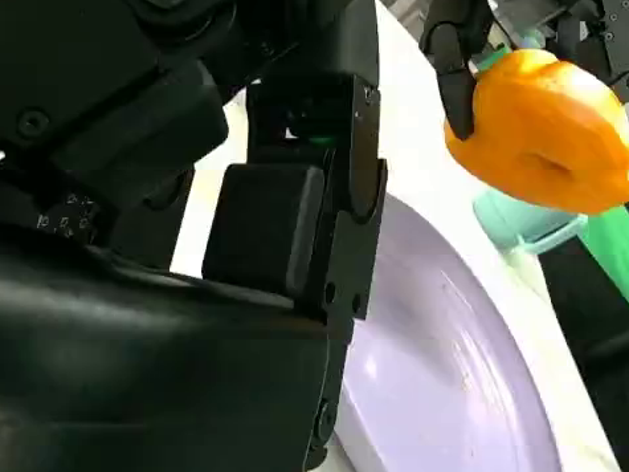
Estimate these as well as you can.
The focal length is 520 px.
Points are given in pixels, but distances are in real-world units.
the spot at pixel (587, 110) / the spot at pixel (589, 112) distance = 0.001 meters.
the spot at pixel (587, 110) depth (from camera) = 0.165 meters.
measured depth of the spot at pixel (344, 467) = 0.198 meters.
